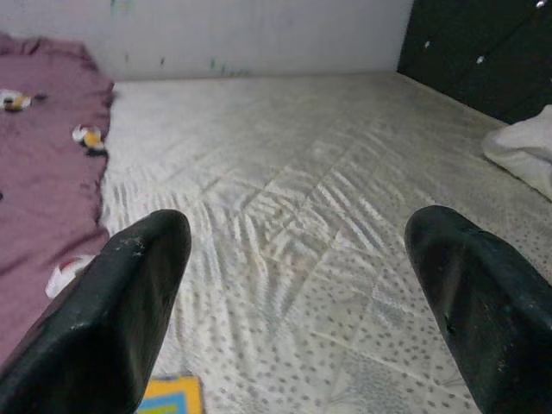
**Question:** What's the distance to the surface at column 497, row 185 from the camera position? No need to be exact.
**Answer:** about 823 millimetres

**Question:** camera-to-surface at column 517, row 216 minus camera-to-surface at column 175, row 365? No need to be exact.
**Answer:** about 307 millimetres

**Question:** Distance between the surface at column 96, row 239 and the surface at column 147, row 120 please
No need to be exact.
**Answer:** about 506 millimetres

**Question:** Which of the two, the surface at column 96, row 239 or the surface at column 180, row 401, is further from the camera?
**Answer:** the surface at column 96, row 239

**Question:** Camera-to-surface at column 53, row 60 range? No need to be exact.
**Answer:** about 1020 millimetres

